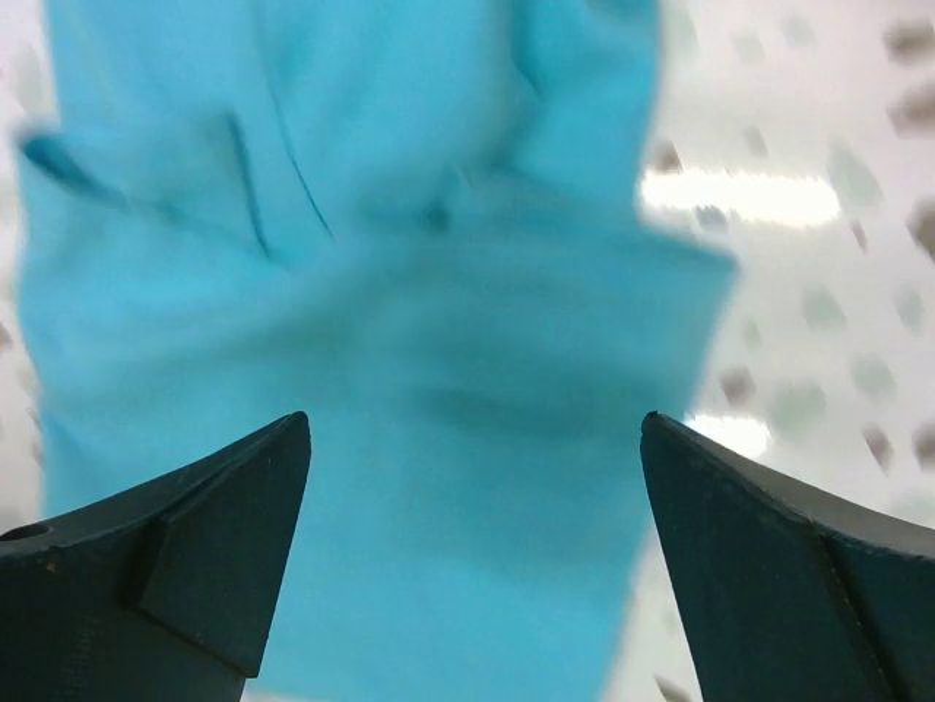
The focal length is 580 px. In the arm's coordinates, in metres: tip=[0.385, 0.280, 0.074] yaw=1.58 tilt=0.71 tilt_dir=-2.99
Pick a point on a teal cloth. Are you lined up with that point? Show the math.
Teal cloth: at (348, 212)
Spot straight below the gripper: (493, 383)
Error right in the picture ≈ -0.049 m
Error up in the picture ≈ 0.058 m
Picture right, in the arm's axes = (cos(yaw), sin(yaw)) = (cos(1.58), sin(1.58)) = (-0.009, 1.000)
Picture up, in the arm's axes = (-sin(yaw), cos(yaw)) = (-1.000, -0.009)
Move = error right · picture right + error up · picture up = -0.049 · (-0.009, 1.000) + 0.058 · (-1.000, -0.009) = (-0.058, -0.050) m
New position = tip + move = (0.385, 0.280) + (-0.058, -0.050) = (0.327, 0.230) m
Length of the move = √((-0.058)² + (-0.050)²) = 0.077 m
Lined up (within 0.02 m)? 0.077 ≥ 0.02, so no
